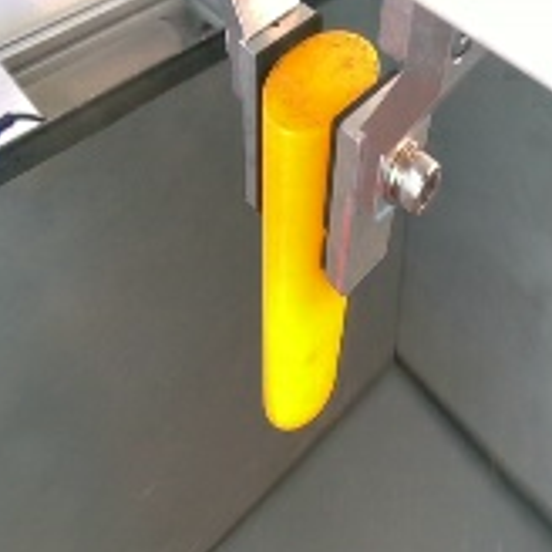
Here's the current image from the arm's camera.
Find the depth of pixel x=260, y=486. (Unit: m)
0.361 m or so.
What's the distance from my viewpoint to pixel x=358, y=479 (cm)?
Looks like 37.6 cm.
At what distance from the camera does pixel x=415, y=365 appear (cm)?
The depth is 41.4 cm.
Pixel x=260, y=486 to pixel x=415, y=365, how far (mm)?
Approximately 144 mm.
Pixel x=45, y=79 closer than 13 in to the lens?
no
